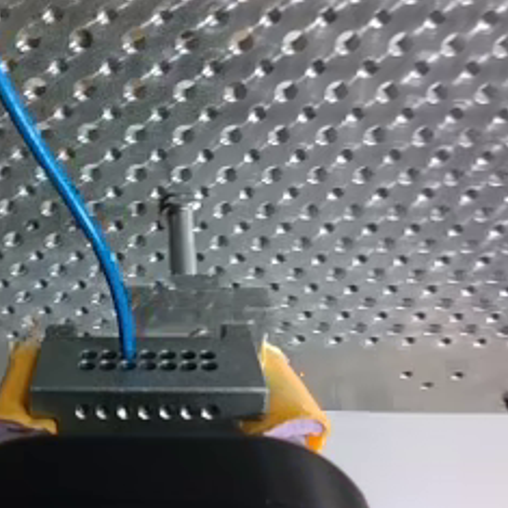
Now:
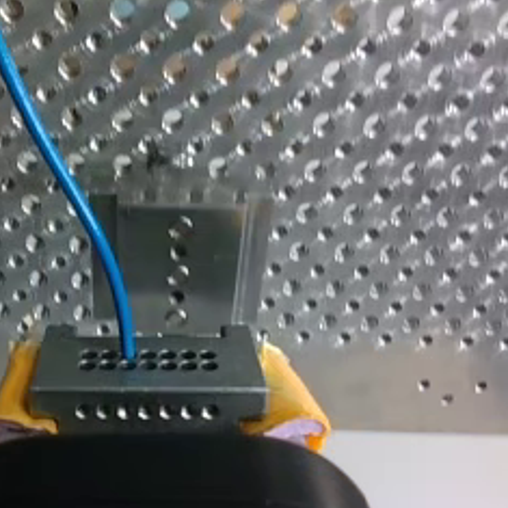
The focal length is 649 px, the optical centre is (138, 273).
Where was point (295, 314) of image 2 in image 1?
[291, 322]
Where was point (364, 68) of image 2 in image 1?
[355, 127]
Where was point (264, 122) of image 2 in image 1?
[265, 171]
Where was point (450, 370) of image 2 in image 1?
[430, 363]
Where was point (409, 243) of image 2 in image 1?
[393, 266]
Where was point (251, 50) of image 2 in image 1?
[254, 114]
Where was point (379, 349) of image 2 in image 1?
[367, 347]
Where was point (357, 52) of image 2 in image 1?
[350, 115]
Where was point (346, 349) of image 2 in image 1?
[338, 347]
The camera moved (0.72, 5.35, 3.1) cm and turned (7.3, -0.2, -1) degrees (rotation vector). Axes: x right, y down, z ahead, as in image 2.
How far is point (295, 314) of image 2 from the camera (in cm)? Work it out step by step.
Same point in image 1: (291, 322)
Lens distortion: small
Without the rotation = (291, 322) rotated by (-7.3, 0.2, 1) degrees = (295, 409)
Shift in y = 409 - 314 = 95 px
Pixels from centre = 409 - 273 = 136 px
Depth = (focal length * move down - pixels from centre * move ahead) / shift = (649 * 5.35 - 136 * 3.1) / 95 = (3472.15 - 421.6) / 95 = 3050.55 / 95 = 32.1 cm
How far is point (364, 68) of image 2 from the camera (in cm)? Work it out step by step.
Same point in image 1: (355, 127)
Lens distortion: small
Without the rotation = (355, 127) rotated by (-7.3, 0.2, 1) degrees = (355, 216)
Shift in y = 216 - 68 = 148 px
Pixels from centre = 216 - 273 = -57 px
Depth = (focal length * move down - pixels from centre * move ahead) / shift = (649 * 5.35 - (-57) * 3.1) / 148 = (3472.15 - (-176.7)) / 148 = 3648.85 / 148 = 24.7 cm
